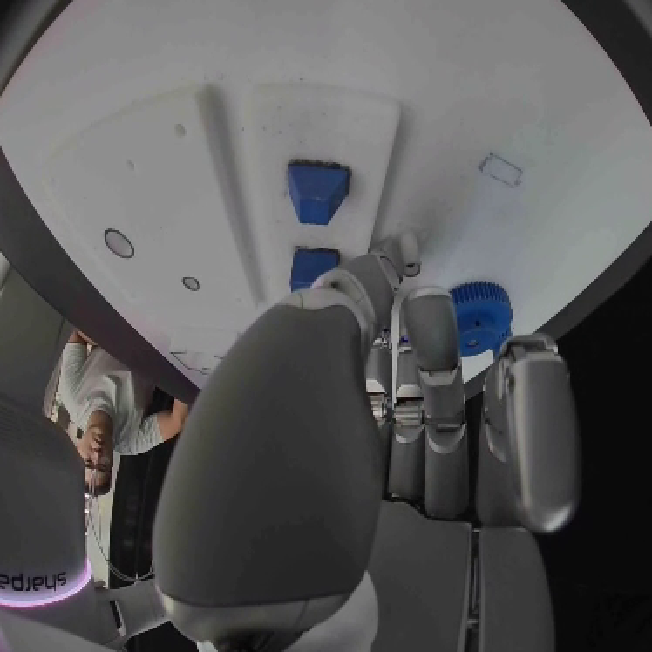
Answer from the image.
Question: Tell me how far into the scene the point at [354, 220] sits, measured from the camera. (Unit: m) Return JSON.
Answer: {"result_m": 0.098}

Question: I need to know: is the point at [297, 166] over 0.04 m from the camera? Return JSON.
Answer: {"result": true}

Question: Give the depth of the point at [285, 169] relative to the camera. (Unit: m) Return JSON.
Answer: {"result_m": 0.083}

